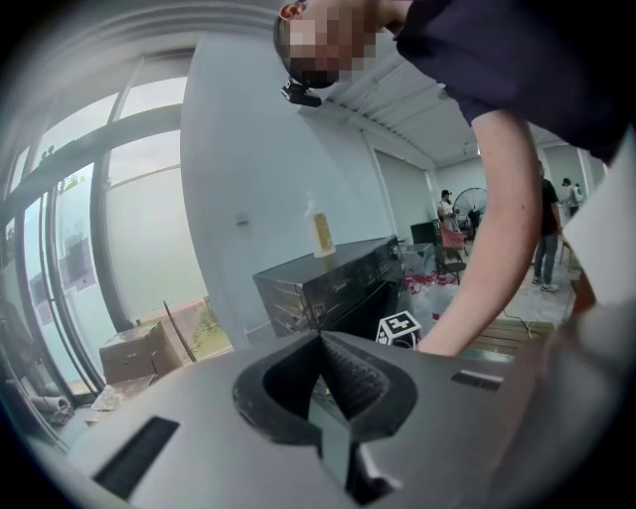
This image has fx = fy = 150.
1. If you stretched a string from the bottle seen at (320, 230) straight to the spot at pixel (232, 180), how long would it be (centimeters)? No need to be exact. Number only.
88
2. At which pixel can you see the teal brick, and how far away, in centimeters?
Teal brick not found
